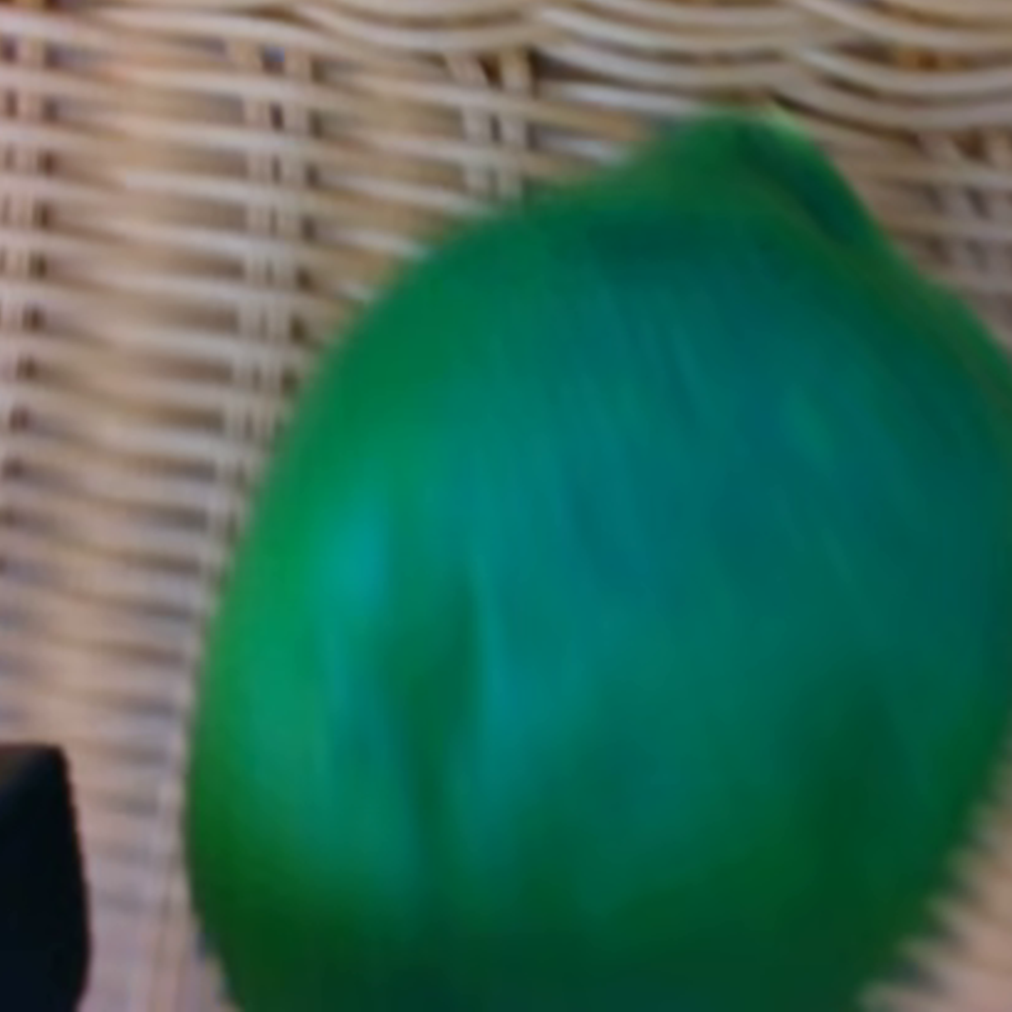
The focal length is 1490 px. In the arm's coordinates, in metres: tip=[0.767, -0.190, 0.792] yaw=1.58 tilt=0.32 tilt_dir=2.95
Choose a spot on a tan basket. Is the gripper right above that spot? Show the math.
Tan basket: pixel (152, 82)
Where the gripper would land: (608, 665)
Error right in the image ≈ -0.048 m
Error up in the image ≈ 0.064 m
Image right, in the arm's axes = (cos(yaw), sin(yaw)) = (cos(1.58), sin(1.58)) = (-0.009, 1.000)
Image up, in the arm's axes = (-sin(yaw), cos(yaw)) = (-1.000, -0.009)
Move = error right · image right + error up · image up = -0.048 · (-0.009, 1.000) + 0.064 · (-1.000, -0.009) = (-0.064, -0.049) m
Target = tip + move = (0.767, -0.190) + (-0.064, -0.049) = (0.703, -0.239) m
Distance to move = √((-0.064)² + (-0.049)²) = 0.081 m
Lined up (within 0.02 m)? 0.081 ≥ 0.02, so no
